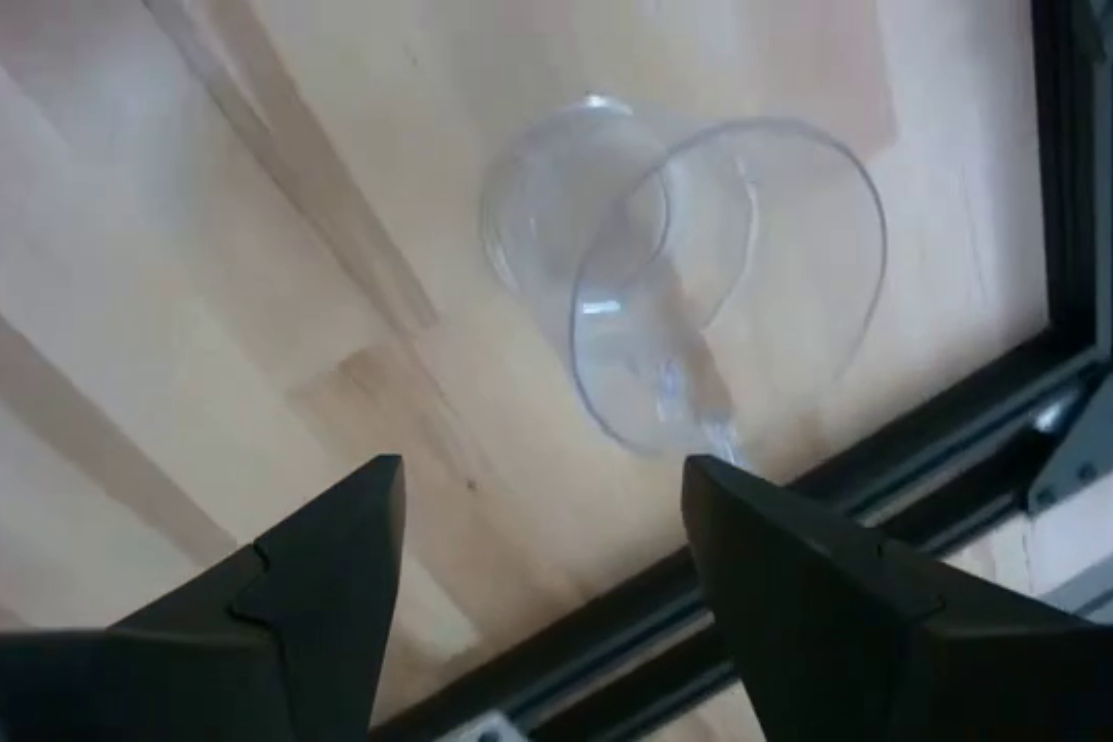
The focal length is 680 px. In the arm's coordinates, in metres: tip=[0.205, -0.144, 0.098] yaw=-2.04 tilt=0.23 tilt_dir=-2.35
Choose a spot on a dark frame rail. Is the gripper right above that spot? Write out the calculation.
Dark frame rail: pixel (959, 413)
Spot straight below the gripper: (454, 280)
Error right in the image ≈ 0.208 m
Error up in the image ≈ -0.068 m
Image right, in the arm's axes = (cos(yaw), sin(yaw)) = (cos(-2.04), sin(-2.04)) = (-0.452, -0.892)
Image up, in the arm's axes = (-sin(yaw), cos(yaw)) = (0.892, -0.452)
Move = error right × image right + error up × image up = 0.208 × (-0.452, -0.892) + (-0.068) × (0.892, -0.452) = (-0.155, -0.155) m
New position = tip + move = (0.205, -0.144) + (-0.155, -0.155) = (0.050, -0.299) m
Length of the move = √((-0.155)² + (-0.155)²) = 0.219 m
Lined up (within 0.02 m)? 0.219 ≥ 0.02, so no
